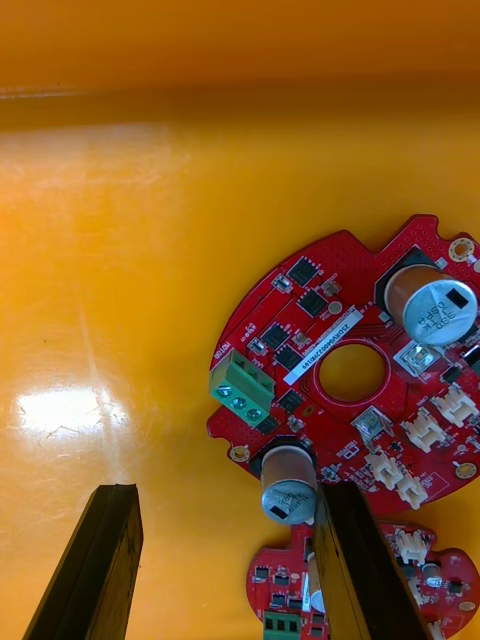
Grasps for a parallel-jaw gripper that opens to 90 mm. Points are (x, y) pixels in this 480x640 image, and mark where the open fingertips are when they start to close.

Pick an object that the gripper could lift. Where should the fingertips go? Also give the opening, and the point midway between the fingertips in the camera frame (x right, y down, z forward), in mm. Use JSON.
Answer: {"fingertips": [[346, 424], [439, 517]], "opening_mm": 46, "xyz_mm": [49, 49, 117]}

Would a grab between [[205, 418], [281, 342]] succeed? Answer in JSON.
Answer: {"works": true}

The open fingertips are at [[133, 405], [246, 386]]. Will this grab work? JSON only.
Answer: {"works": false, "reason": "finger_hits_object"}

